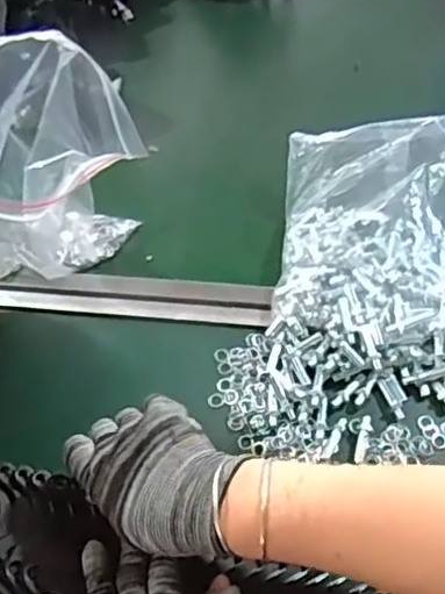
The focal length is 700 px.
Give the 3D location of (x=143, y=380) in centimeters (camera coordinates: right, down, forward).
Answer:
(-6.4, 6.9, 55.7)

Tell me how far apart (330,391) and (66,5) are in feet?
1.70

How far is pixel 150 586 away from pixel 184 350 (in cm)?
21.0

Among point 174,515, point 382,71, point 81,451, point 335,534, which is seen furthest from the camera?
point 382,71

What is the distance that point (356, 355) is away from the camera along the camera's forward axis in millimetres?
537

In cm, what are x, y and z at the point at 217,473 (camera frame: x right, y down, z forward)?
(-0.3, 10.2, 39.0)

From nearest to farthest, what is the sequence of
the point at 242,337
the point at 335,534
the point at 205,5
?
the point at 335,534 → the point at 242,337 → the point at 205,5

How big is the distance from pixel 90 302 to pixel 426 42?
497 mm

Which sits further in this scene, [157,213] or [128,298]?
[157,213]

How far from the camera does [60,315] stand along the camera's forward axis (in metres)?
0.60

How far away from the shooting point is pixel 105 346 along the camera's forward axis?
577mm

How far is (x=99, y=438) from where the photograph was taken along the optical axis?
1.468 ft

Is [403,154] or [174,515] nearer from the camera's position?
[174,515]

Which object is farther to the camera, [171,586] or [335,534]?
[171,586]

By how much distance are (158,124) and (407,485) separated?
0.53 metres

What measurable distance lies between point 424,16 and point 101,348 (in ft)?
1.85

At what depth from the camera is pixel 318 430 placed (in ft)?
1.70

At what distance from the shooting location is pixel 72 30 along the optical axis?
2.587 ft

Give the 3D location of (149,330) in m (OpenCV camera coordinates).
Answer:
(-0.061, 0.030, 0.586)

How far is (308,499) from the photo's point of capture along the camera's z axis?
1.189ft

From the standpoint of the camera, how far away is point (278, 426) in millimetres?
523

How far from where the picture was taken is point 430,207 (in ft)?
1.87

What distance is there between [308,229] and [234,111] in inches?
8.96
